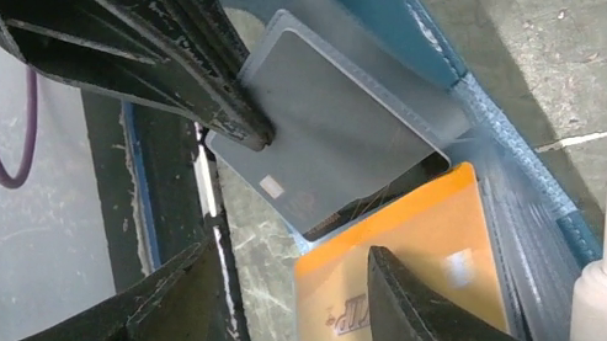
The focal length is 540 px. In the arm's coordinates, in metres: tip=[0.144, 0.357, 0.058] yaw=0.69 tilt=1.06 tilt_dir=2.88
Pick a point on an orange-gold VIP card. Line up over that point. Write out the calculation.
Orange-gold VIP card: pixel (431, 225)
Where the gripper would land: (349, 244)
Error right in the image ≈ 0.031 m
Error up in the image ≈ 0.009 m
Image right, in the arm's axes = (cos(yaw), sin(yaw)) = (cos(0.69), sin(0.69)) = (0.771, 0.637)
Image up, in the arm's axes = (-sin(yaw), cos(yaw)) = (-0.637, 0.771)
Move = error right × image right + error up × image up = 0.031 × (0.771, 0.637) + 0.009 × (-0.637, 0.771) = (0.018, 0.027) m
Goal = tip + move = (0.144, 0.357) + (0.018, 0.027) = (0.162, 0.384) m
Distance to move = √(0.018² + 0.027²) = 0.032 m
Lined up to begin with (within 0.02 m)? 0.032 ≥ 0.02, so no
